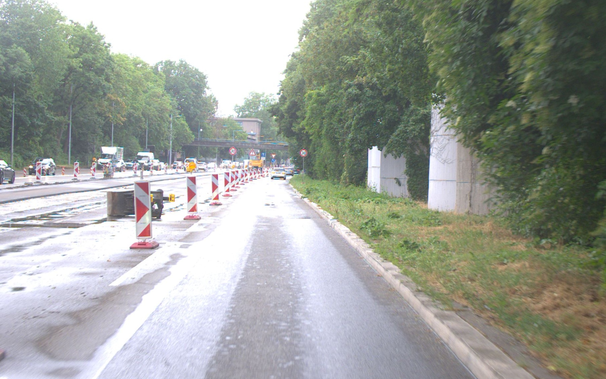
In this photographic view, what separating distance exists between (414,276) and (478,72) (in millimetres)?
5045

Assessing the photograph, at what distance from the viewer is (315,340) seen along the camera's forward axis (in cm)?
1004

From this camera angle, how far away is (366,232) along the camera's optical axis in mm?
24380

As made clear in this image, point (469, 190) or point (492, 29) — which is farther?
point (469, 190)

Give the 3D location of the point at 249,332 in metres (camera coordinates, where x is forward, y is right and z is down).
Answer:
(10.56, -0.49, 1.31)

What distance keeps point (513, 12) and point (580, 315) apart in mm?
2849

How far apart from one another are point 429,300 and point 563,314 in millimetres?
1669

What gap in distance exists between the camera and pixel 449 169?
38568mm

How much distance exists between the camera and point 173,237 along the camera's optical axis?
938 inches

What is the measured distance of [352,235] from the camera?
2474 centimetres

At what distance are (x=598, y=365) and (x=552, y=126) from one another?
1.79 meters

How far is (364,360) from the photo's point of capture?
9032mm

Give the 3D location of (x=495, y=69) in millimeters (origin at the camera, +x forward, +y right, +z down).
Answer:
(11436, 1930, -1195)

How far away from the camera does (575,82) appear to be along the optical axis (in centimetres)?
834

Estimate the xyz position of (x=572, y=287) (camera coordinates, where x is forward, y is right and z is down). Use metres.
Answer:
(12.33, 2.91, 1.04)

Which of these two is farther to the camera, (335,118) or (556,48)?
(335,118)

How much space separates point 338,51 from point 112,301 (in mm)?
43989

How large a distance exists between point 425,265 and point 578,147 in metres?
5.45

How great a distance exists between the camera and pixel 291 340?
10089 mm

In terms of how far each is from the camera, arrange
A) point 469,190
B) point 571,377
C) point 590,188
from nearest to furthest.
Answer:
point 571,377
point 590,188
point 469,190

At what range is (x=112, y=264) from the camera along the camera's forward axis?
1751 cm

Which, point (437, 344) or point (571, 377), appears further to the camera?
point (437, 344)

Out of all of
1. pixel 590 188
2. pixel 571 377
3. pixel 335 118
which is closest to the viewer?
pixel 571 377
